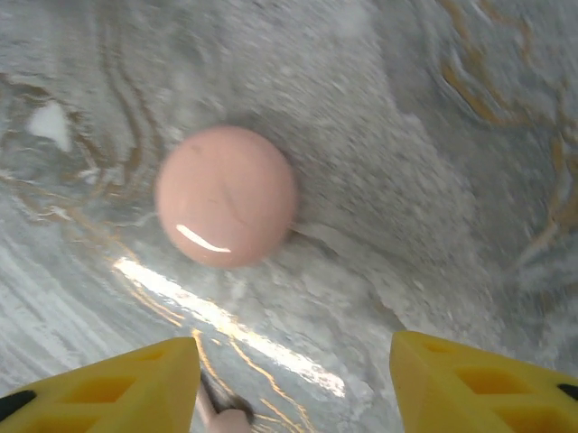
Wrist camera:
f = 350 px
Query: I want to know how far the pink case at (227,196) is from the camera.
Result: Around 4.4 inches.
Query: Who's farther from the camera here, point (108,308) or point (445,41)?
Result: Point (108,308).
Query: Camera-to-point (340,46) range?
Result: Around 4.8 inches.
